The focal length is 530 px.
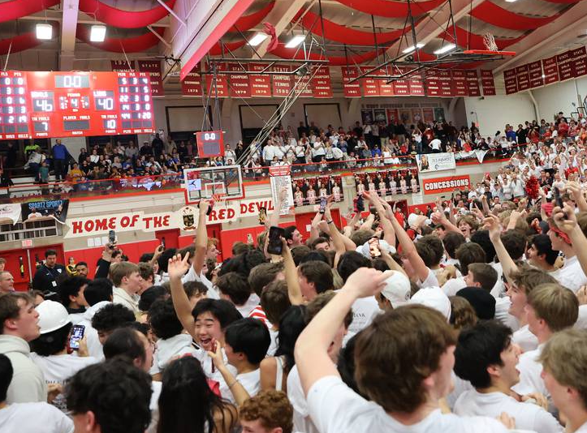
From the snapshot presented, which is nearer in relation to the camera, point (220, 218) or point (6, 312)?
point (6, 312)

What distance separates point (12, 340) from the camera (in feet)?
9.84

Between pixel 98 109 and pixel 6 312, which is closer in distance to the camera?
pixel 6 312

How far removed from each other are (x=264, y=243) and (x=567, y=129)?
63.9 ft

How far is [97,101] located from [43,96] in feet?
4.00

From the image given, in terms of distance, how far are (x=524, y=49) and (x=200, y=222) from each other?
24.5 meters

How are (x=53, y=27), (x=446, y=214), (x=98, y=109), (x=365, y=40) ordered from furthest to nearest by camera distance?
(x=365, y=40), (x=53, y=27), (x=98, y=109), (x=446, y=214)

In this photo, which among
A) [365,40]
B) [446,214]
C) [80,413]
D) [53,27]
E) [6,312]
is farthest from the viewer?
[365,40]

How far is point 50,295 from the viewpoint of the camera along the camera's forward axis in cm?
635

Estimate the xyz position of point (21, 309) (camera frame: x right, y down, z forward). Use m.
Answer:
(-1.57, 0.54, 3.09)

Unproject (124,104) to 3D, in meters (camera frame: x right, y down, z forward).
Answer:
(-4.37, -2.91, 13.77)

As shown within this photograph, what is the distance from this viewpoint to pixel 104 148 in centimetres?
1929

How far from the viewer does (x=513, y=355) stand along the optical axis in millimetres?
2374

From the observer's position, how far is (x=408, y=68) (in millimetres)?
22776

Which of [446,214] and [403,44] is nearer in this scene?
[446,214]

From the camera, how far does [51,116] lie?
13.0 meters

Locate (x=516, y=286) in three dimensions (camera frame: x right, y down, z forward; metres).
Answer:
(1.39, 0.44, 3.33)

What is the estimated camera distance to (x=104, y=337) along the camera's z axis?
3.73 meters

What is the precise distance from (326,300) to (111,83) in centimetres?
1235

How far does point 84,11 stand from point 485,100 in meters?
20.6

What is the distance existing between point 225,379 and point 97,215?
14.9 metres

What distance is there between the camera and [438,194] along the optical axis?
2209 centimetres

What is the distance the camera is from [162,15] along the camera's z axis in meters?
15.2
